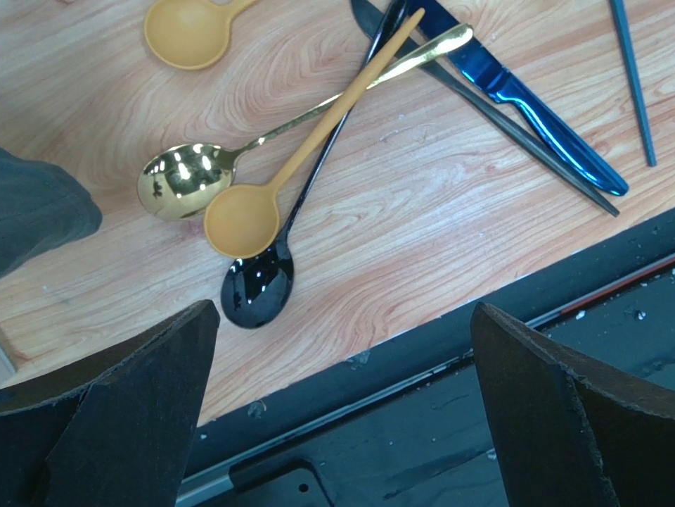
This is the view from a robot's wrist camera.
What's the approach-axis offset to the thin dark stick near [631, 62] from the fingertips in centimeters? Just the number. 19.1
What side-to-side motion aligns the claw with the thin dark stick near [631, 62] in centimeters? Just the number. Use signs: + is left. -17.5
How much left-right adjustment before the fingers are lined up with the dark grey knife near [510, 129] in centimeters? Just the number. Use signs: + is left. -9.9
In the approach direction, what's the distance between the fingertips and the blue knife near [472, 58] in centimeters? Just the number. 18.3
hmm, the shiny gold spoon near [188, 174]... left of my hand or right? left
Which way must you shift to be aligned with the black spoon near [256, 287]: left or right? left
Lateral offset direction of the blue knife near [472, 58] relative to the TCP: left or right? right
How far does the arm still need to advance before the fingertips are even with the black spoon near [256, 287] in centimeters? Just the number. 6.9
